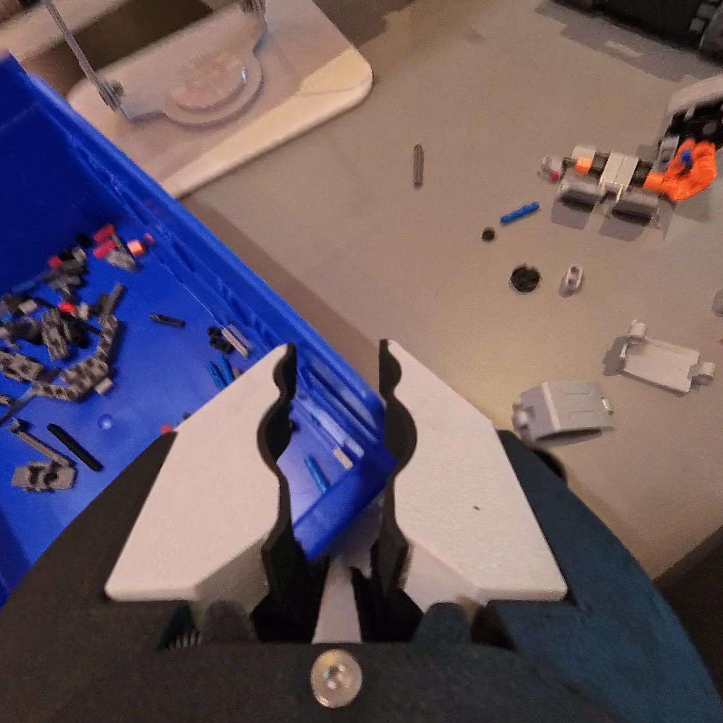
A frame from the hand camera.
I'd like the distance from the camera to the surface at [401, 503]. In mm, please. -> 75 mm.
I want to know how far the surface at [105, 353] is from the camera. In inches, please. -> 10.0 in.
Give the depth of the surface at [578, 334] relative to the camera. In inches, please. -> 9.5 in.
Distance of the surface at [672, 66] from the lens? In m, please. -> 0.313 m.
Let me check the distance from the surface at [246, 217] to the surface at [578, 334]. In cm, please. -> 22.7 cm.
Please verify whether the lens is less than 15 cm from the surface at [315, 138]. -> Nope.
